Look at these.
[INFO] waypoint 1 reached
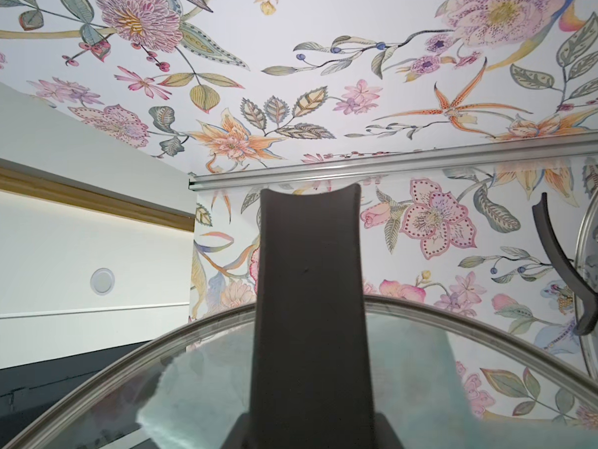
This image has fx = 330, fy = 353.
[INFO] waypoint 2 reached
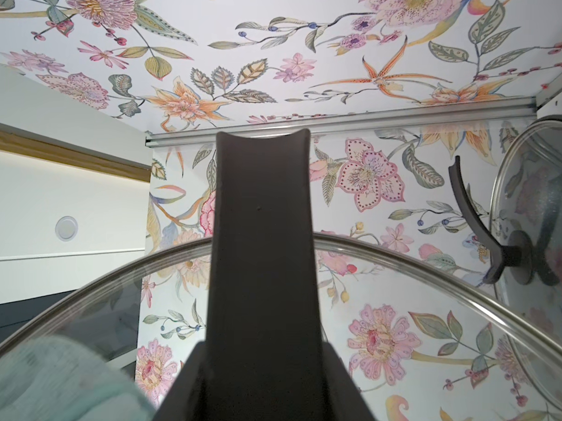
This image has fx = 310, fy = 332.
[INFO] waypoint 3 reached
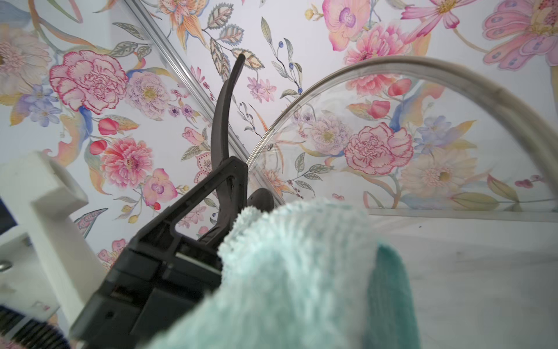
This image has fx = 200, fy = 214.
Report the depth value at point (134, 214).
roughly 21.1 in
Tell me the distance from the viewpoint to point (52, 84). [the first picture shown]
roughly 21.8 in
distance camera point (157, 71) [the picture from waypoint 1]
roughly 19.7 in
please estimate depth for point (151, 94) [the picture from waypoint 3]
roughly 23.6 in
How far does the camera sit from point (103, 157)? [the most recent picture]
roughly 20.0 in
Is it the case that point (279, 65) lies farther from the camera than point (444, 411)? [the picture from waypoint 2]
no
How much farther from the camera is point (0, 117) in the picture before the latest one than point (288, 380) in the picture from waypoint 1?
51.5 in
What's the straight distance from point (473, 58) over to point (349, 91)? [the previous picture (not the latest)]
roughly 8.1 in
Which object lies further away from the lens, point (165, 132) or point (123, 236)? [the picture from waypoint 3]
point (165, 132)
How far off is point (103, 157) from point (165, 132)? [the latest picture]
roughly 6.5 in
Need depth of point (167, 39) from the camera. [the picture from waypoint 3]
roughly 24.4 in
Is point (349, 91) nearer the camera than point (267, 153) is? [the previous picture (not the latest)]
no
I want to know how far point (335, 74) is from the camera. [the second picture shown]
roughly 21.7 in
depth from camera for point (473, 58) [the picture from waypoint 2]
roughly 19.6 in
